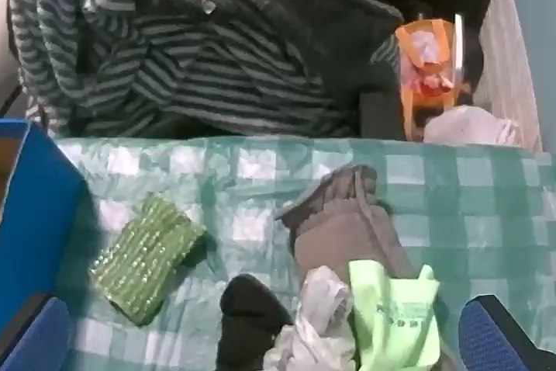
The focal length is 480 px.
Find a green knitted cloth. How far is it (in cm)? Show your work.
Location: (129, 274)
Endpoints: (112, 304), (183, 213)
Span in pixels = √((183 - 112)² + (304 - 213)²) = 115 px
Actual span ≈ 10.4 cm
Distance = focal length × actual span / span in pixels = 480 × 10.4 / 115 = 43.4 cm
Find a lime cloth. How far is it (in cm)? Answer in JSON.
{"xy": [392, 313], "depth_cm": 33.5}
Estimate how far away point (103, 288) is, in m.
0.40
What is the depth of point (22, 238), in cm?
36.1
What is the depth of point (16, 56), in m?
0.61
